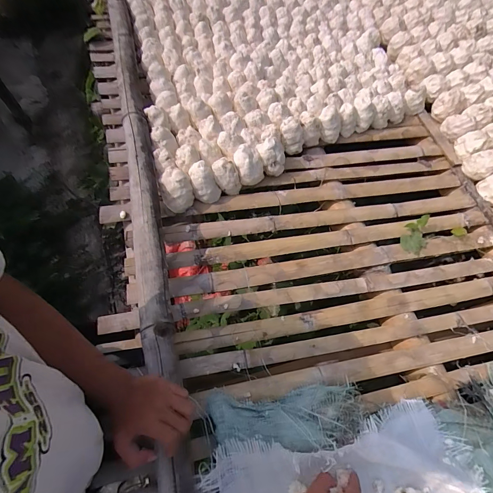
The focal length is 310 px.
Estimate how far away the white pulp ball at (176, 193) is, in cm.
76.5
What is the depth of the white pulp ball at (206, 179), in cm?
79.1
